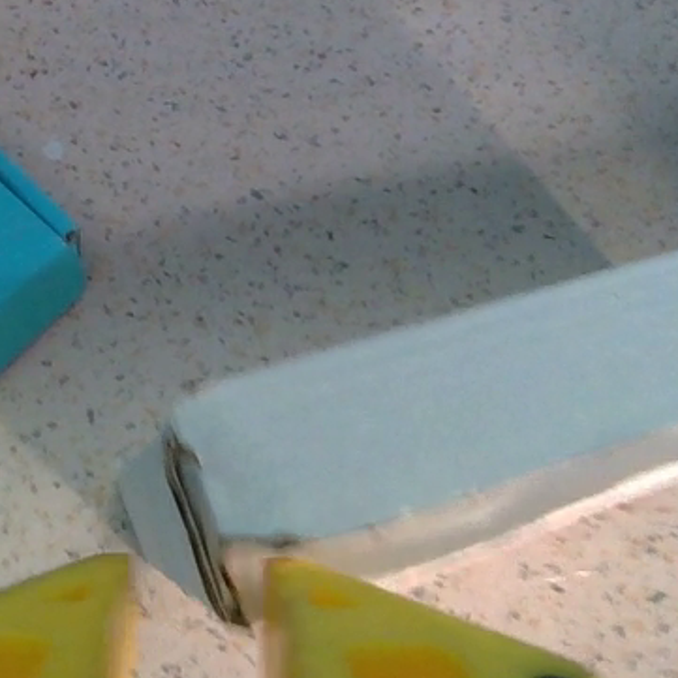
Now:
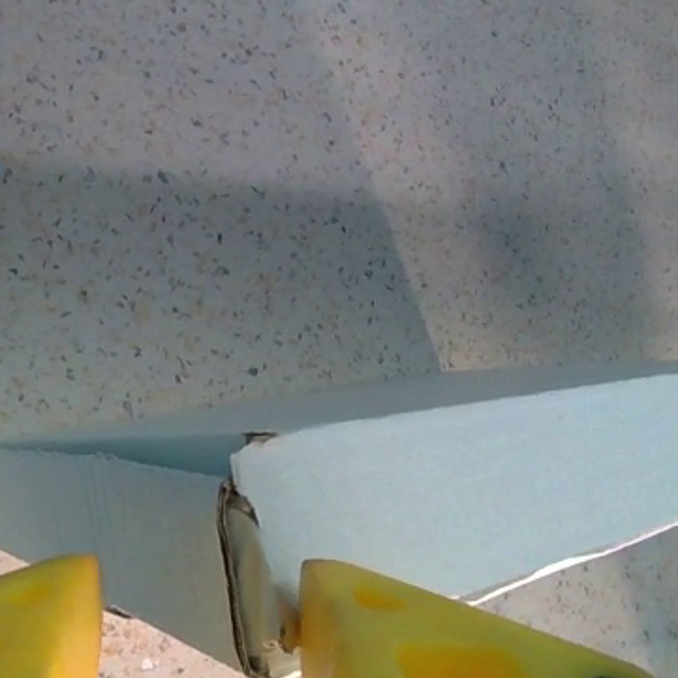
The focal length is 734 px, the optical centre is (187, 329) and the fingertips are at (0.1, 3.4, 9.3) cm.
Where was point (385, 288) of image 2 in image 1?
[544, 238]
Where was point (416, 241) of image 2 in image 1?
[571, 179]
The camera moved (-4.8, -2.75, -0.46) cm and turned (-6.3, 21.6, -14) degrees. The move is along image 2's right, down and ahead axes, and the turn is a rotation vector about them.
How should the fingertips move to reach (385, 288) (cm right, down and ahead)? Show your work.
In image 1: (544, 238)
Lens distortion: small
Corrected for the turn = (544, 238) rotated by (6.3, -21.6, 14) degrees = (267, 218)
Parallax in x = 267 - 385 = -118 px
Pixels from centre = 267 - 187 = 80 px
Depth = (focal length · move right - pixels from centre · move ahead) / parallax = (734 · (-4.8) - 80 · (-0.46)) / (-118) = (-3523.2 - (-36.8)) / (-118) = -3486.4 / (-118) = 29.5 cm
Right of the camera = (x - centre x) · depth / focal length = (385 - 187) · 29.5 / 734 = 8.0 cm
Down from the camera = (y - centre y) · depth / focal length = (288 - 329) · 29.5 / 734 = -1.6 cm
From the fingertips = (right, down, depth) - fingertips = (8.0, -1.6, 29.5) - (0.1, 3.4, 9.3) = (7.9, -5.0, 20.2) cm
Would closing now pinch that exact spot? no
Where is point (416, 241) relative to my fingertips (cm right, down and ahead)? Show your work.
In image 1: (571, 179)
Lens distortion: small
Corrected for the turn = (571, 179) rotated by (6.3, -21.6, 14) degrees = (302, 173)
Parallax in x = 302 - 416 = -114 px
Pixels from centre = 302 - 187 = 115 px
Depth = (focal length · move right - pixels from centre · move ahead) / parallax = (734 · (-4.8) - 115 · (-0.46)) / (-114) = (-3523.2 - (-52.9)) / (-114) = -3470.3 / (-114) = 30.4 cm
Right of the camera = (x - centre x) · depth / focal length = (416 - 187) · 30.4 / 734 = 9.5 cm
Down from the camera = (y - centre y) · depth / focal length = (241 - 329) · 30.4 / 734 = -3.6 cm
From the fingertips = (right, down, depth) - fingertips = (9.5, -3.6, 30.4) - (0.1, 3.4, 9.3) = (9.4, -7.0, 21.1) cm
Would closing now pinch that exact spot? no
